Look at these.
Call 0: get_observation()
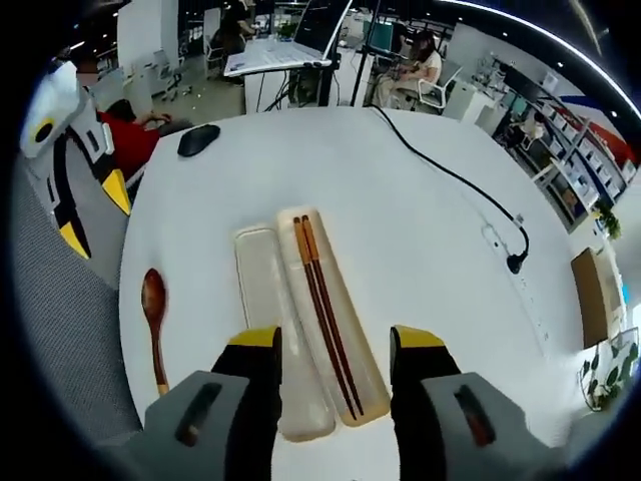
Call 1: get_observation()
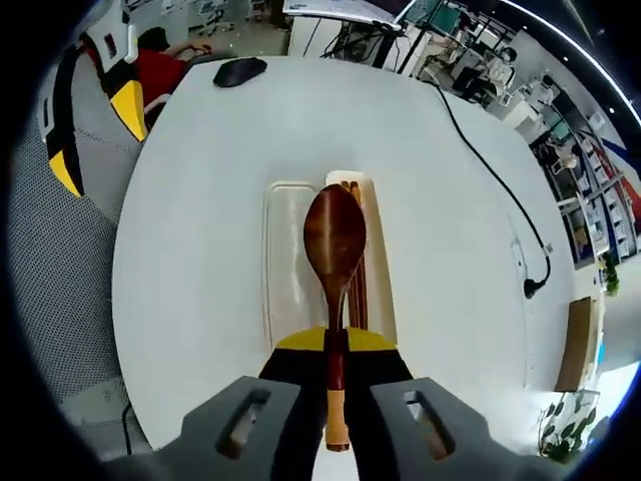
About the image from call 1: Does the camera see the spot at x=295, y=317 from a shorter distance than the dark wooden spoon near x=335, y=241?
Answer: no
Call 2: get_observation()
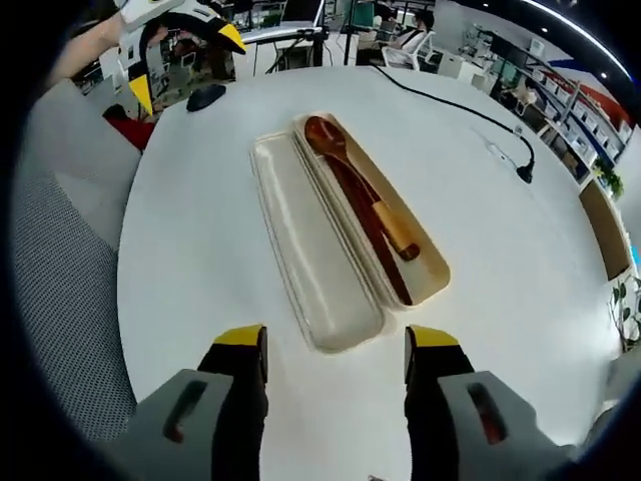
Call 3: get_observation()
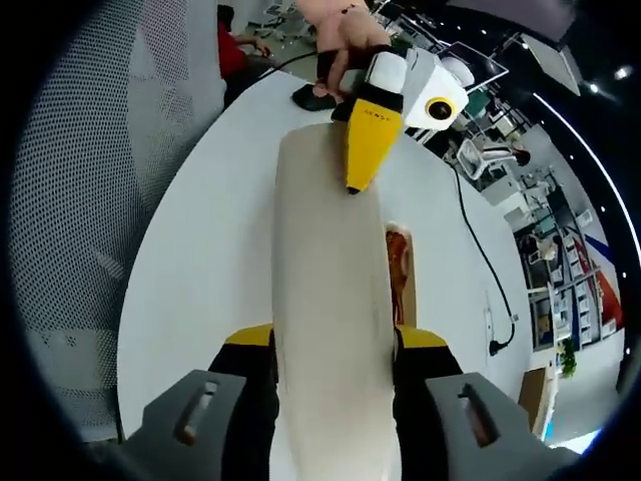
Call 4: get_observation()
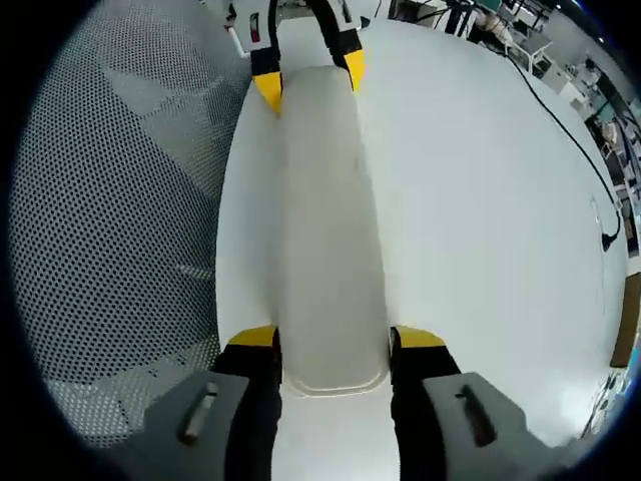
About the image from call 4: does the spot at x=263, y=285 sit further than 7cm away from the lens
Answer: yes
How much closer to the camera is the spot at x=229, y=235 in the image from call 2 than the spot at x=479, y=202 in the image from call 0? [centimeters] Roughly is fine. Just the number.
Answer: 19
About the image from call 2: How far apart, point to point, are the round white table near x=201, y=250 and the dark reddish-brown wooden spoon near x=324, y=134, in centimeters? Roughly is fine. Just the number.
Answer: 16
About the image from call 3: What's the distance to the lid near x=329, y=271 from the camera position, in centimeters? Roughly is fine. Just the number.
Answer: 10
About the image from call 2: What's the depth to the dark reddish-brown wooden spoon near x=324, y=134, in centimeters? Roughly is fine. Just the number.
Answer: 21
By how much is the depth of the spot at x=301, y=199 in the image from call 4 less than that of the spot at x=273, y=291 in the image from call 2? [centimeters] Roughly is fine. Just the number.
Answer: 4
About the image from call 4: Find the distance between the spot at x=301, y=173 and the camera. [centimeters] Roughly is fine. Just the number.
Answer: 11
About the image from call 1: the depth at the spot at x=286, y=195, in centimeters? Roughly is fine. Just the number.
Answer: 21
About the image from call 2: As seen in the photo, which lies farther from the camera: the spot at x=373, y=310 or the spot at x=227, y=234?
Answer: spot at x=227, y=234
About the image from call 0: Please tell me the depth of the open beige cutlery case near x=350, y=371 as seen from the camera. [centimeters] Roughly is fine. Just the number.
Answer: 17
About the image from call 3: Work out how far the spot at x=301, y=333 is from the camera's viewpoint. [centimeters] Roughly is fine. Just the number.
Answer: 9
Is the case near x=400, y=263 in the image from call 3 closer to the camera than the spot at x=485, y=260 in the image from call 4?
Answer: no
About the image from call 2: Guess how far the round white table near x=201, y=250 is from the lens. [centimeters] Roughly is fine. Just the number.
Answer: 16
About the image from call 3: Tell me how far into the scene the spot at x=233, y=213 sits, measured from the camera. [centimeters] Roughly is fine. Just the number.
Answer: 20
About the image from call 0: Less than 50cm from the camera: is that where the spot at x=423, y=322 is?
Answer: yes
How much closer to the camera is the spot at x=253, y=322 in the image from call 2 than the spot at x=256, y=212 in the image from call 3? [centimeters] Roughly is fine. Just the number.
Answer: 8
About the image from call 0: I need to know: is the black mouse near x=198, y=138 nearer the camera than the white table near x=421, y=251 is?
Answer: no
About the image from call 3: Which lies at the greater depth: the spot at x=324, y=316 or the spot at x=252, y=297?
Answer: spot at x=252, y=297
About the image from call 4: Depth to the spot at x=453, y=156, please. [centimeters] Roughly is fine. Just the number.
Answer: 16
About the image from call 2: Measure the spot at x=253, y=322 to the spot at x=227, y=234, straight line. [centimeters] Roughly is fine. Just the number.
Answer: 8
